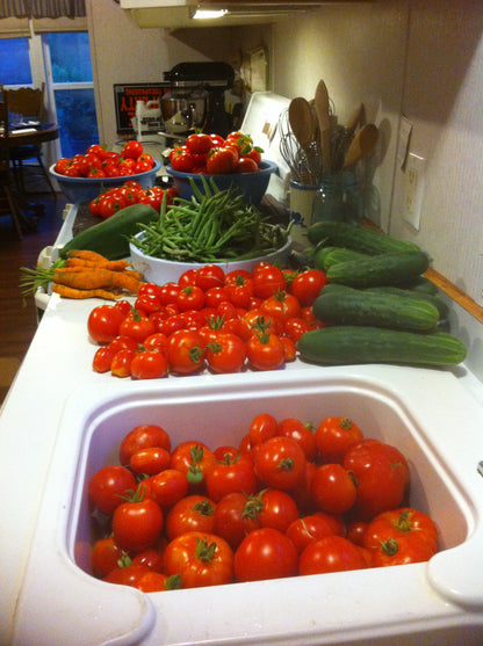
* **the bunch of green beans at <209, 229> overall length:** 0.30m.
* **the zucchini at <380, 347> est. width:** 0.05m.
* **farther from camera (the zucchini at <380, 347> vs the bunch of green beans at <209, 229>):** The bunch of green beans.
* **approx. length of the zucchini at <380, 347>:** 0.25m.
